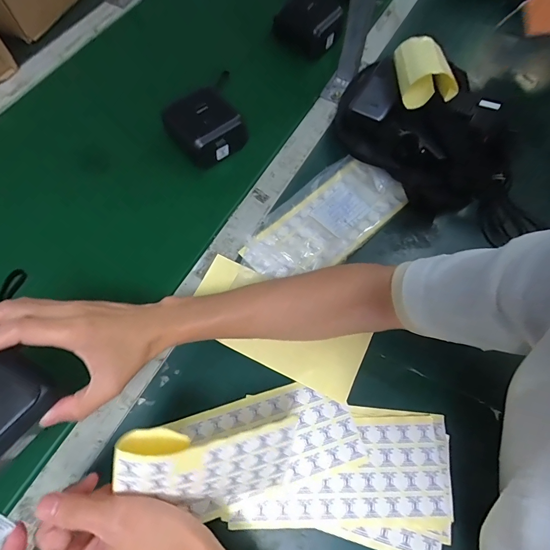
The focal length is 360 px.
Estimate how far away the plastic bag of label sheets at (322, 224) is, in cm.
46.3
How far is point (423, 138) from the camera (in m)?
0.456
